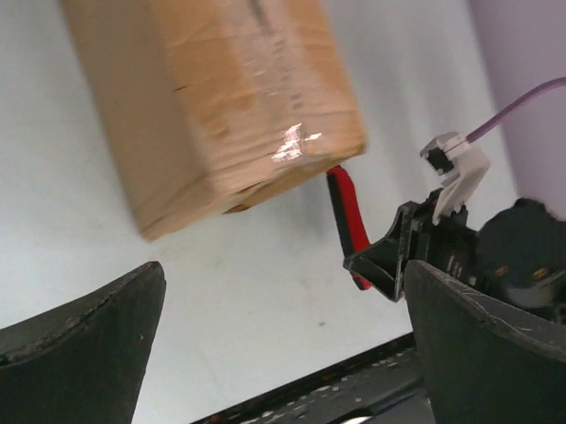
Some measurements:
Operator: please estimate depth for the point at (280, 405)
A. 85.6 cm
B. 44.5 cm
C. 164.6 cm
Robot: B
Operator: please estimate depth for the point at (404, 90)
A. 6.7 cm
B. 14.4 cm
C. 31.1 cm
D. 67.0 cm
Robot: D
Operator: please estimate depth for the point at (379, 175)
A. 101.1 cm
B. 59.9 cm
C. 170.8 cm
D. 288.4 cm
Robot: B
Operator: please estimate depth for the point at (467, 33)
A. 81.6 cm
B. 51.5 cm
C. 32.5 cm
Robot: A
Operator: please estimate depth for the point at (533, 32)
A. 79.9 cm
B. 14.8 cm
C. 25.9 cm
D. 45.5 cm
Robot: A
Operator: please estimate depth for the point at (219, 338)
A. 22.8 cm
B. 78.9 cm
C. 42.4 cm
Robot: C
